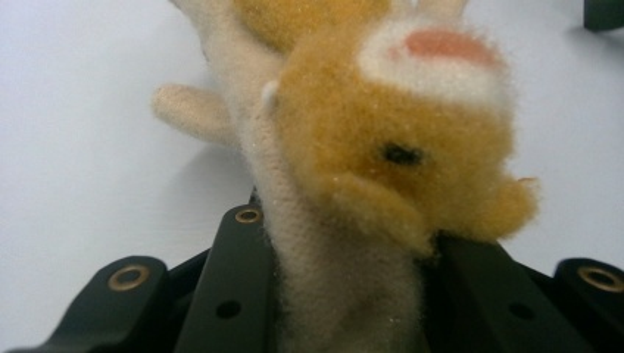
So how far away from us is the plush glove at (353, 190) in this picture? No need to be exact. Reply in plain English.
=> 6 cm, roughly.
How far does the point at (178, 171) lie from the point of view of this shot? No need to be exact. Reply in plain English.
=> The depth is 15 cm.
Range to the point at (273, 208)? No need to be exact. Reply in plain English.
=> Depth: 7 cm.
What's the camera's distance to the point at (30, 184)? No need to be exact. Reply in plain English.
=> Looks like 14 cm.
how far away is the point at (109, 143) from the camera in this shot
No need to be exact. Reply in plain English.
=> I'd estimate 15 cm.
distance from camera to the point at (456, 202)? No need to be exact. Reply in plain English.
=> Close to 7 cm.
